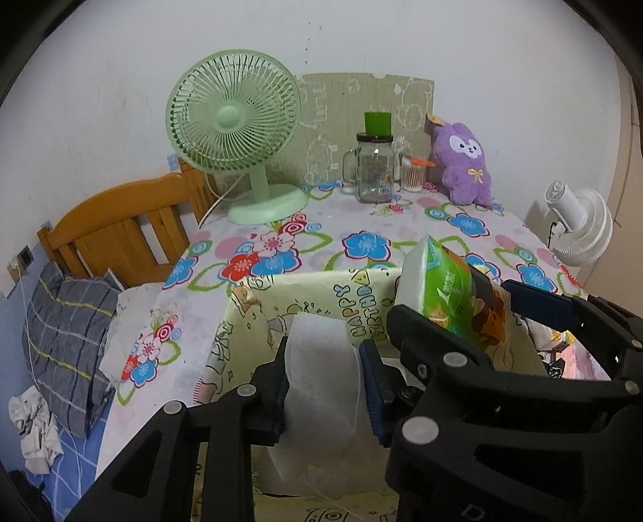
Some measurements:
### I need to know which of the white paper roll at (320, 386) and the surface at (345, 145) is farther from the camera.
It's the surface at (345, 145).

